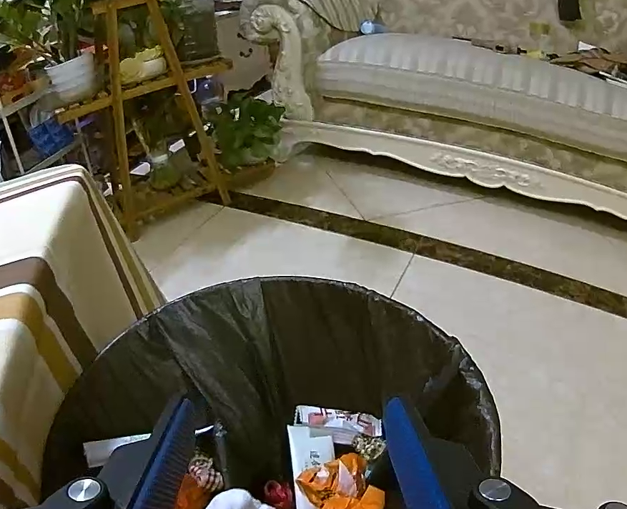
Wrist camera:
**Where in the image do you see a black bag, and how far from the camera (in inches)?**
[291, 291], 13.1 inches

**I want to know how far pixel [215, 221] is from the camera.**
56.9 inches

